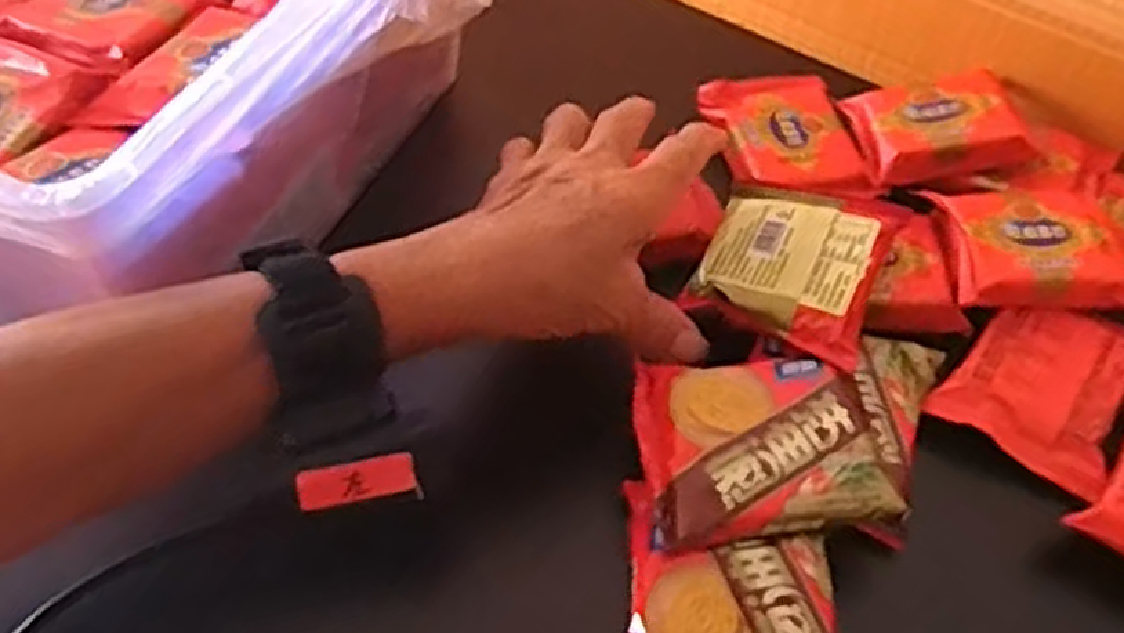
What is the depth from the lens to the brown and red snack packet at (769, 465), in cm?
38.2
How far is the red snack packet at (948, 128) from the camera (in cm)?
49.9
